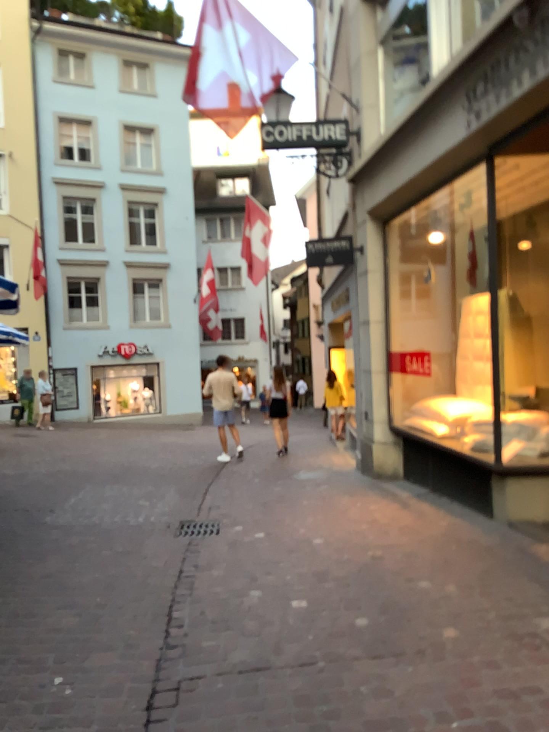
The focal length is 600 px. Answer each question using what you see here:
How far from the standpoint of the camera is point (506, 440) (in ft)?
15.1

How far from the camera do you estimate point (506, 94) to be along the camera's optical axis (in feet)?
12.6

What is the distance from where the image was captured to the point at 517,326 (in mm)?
4613

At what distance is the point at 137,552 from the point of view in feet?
14.2

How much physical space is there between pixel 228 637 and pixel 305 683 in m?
0.59

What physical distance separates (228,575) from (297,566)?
448 millimetres

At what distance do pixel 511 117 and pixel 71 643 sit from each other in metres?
4.01

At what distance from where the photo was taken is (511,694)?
2.34 meters

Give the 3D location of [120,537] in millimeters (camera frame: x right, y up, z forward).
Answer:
(-1185, -1389, 4652)

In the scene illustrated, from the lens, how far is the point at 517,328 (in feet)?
15.1

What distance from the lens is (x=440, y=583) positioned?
3471 millimetres

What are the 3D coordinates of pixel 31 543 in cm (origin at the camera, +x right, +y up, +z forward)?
(-181, -139, 450)

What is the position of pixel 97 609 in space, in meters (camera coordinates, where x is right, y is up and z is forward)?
(-0.99, -1.42, 3.39)

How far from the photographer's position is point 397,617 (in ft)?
10.1

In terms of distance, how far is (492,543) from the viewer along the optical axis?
13.3ft

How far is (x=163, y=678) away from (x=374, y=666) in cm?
93
